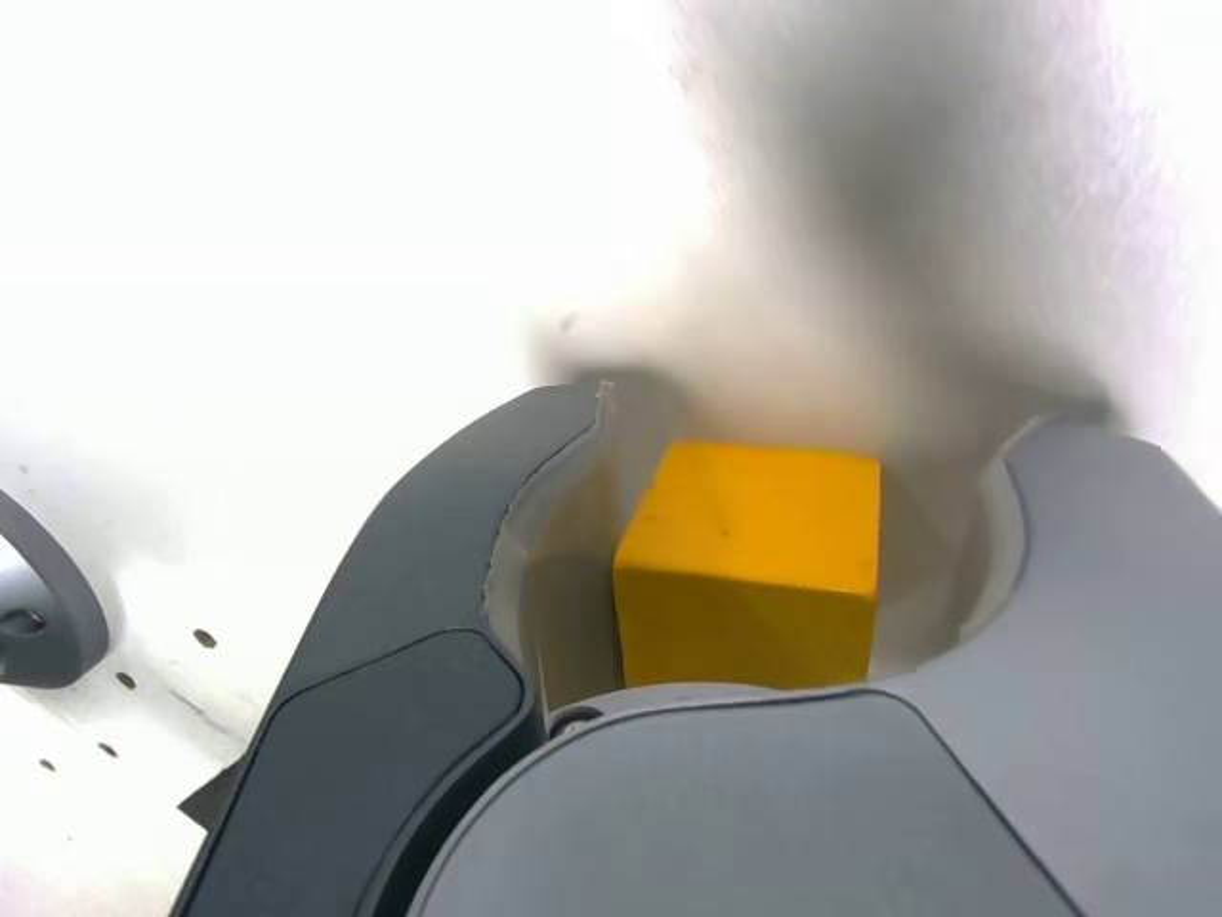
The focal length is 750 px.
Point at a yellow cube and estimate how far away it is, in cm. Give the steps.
Location: (755, 564)
Edge pixels: (615, 562), (879, 566)
Size in the image = sqrt((879 - 615)^2 + (566 - 562)^2) = 264 px
Real size ≈ 4.0 cm
Depth = focal length * real size / size in the image = 750 * 4.0 / 264 = 11.4 cm
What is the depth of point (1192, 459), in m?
0.12
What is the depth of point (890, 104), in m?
0.11
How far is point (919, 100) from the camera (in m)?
0.11
